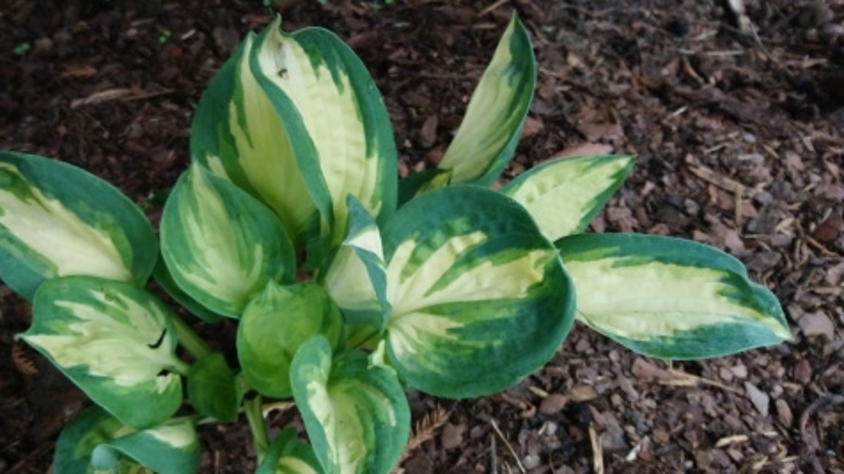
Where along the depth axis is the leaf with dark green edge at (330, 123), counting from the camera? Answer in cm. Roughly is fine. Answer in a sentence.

From the lens, the leaf with dark green edge at (330, 123) is about 69 centimetres away.

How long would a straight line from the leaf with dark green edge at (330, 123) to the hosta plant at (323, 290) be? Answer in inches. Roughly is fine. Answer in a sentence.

Measured in 3D, the distance from the leaf with dark green edge at (330, 123) to the hosta plant at (323, 290) is 3 inches.

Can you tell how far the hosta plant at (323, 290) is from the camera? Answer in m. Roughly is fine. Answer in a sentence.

Relative to the camera, the hosta plant at (323, 290) sits at a depth of 0.69 metres.

